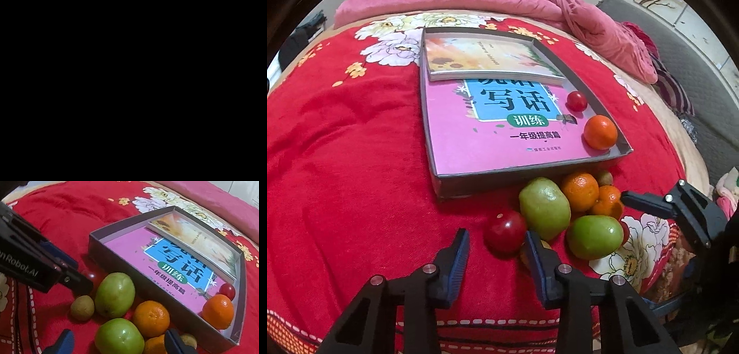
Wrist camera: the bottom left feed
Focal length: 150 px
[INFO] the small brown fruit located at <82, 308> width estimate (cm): 2.4
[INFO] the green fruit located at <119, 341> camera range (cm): 11.1
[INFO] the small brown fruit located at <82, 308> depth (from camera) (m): 0.149
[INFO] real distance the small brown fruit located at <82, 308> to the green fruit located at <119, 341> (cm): 5.6
